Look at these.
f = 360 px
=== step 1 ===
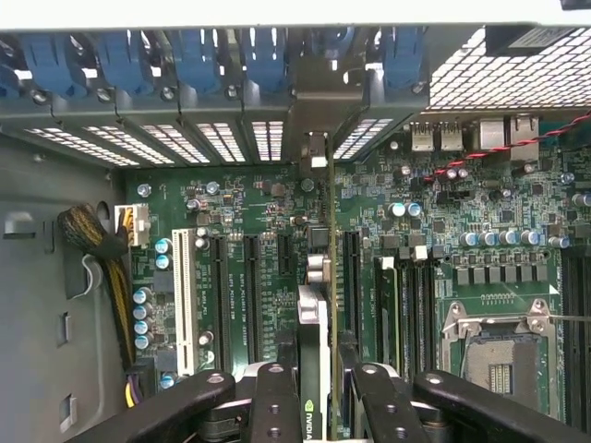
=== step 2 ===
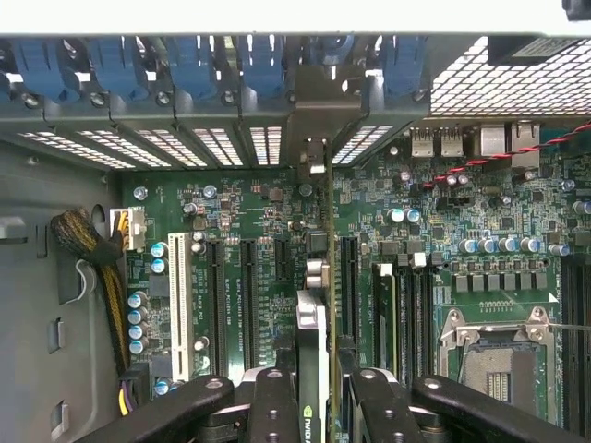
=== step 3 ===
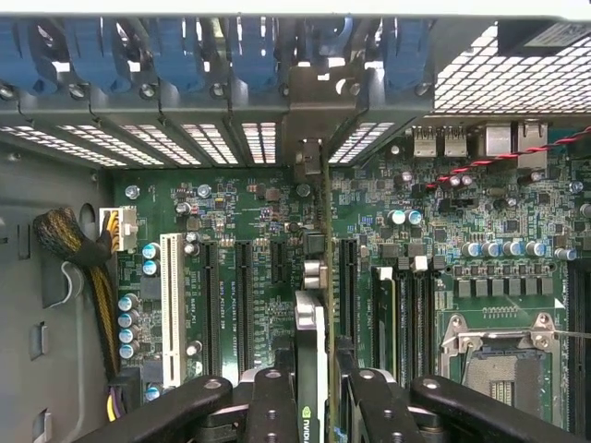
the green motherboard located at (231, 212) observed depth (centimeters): 21.5
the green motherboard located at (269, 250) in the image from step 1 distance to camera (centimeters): 22.6
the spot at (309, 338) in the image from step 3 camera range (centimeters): 13.1
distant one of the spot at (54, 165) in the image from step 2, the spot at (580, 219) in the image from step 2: spot at (580, 219) in the image from step 2
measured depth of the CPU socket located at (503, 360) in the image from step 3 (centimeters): 22.1
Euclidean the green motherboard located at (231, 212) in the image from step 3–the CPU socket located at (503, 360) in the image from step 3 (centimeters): 18.9
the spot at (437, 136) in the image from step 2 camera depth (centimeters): 21.5
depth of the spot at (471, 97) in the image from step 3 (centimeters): 16.1
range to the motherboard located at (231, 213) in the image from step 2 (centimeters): 22.2
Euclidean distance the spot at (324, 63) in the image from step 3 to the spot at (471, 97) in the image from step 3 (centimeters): 9.0
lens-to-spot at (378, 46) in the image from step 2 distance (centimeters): 11.1
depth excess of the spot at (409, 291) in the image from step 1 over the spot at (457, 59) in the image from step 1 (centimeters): 9.6
